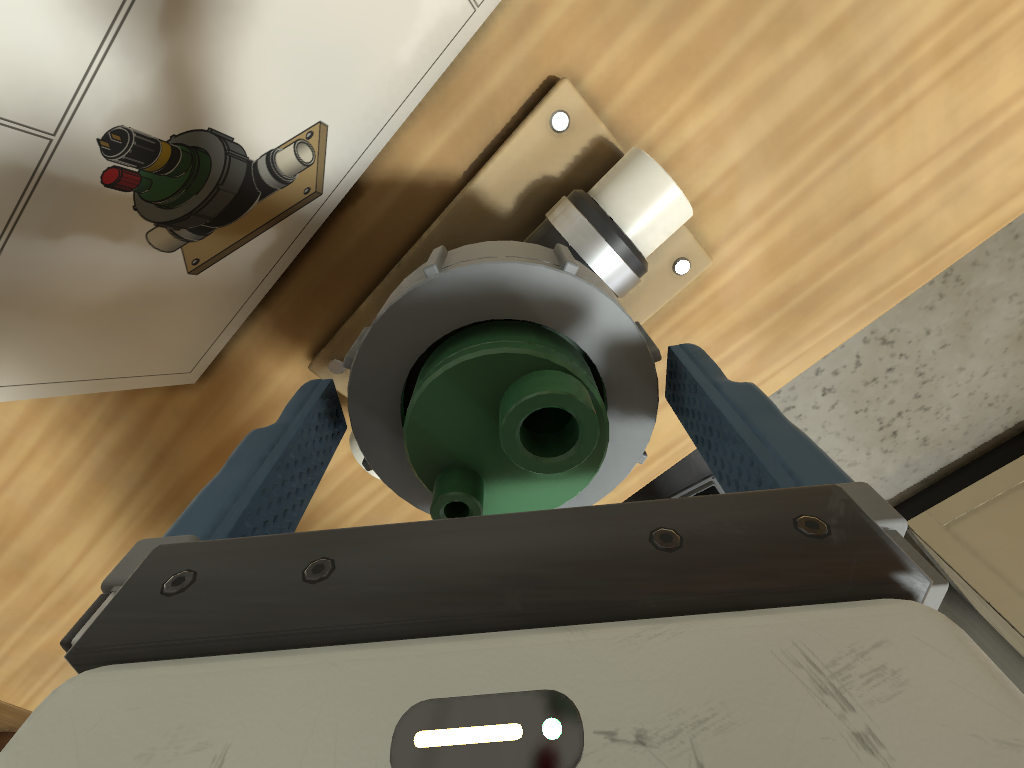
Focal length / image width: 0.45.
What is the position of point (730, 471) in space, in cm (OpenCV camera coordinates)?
(5.3, 2.1, 11.7)

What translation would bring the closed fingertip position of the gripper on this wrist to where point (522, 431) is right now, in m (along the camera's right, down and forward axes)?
(0.006, 0.011, -0.036)

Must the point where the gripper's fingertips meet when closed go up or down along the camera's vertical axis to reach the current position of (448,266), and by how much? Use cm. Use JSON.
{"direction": "up", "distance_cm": 3.3}

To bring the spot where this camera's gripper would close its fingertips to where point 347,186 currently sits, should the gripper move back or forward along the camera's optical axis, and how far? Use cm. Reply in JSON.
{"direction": "forward", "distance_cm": 3.5}

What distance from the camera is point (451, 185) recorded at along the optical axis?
207mm

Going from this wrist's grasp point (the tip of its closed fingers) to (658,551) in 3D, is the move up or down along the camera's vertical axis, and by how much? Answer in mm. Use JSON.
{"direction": "down", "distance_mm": 22}

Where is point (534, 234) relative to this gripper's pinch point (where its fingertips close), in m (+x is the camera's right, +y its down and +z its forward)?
(0.012, -0.058, 0.019)

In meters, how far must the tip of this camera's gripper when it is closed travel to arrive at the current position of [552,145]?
0.101

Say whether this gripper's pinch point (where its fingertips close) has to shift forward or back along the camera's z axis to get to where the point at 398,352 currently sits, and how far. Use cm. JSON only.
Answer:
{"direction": "back", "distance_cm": 2.9}

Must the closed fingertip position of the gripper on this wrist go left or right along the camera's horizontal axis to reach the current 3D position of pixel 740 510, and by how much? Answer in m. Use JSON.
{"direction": "right", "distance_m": 0.038}

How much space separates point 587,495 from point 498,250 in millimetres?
85

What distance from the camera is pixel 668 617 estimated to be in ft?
0.197

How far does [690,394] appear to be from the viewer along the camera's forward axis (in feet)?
0.462

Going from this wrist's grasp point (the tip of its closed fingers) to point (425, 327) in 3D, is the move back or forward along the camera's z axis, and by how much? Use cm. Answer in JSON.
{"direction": "back", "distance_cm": 3.2}

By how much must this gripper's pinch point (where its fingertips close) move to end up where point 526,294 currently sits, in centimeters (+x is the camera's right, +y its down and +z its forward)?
(0.7, -2.5, -3.5)

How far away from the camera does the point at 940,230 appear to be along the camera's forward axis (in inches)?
8.71

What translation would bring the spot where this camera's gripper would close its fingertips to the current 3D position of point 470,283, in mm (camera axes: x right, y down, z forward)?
(-8, -28, -37)

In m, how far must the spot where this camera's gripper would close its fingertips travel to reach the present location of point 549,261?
0.049

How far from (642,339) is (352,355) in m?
0.083

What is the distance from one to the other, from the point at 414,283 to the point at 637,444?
3.30 inches
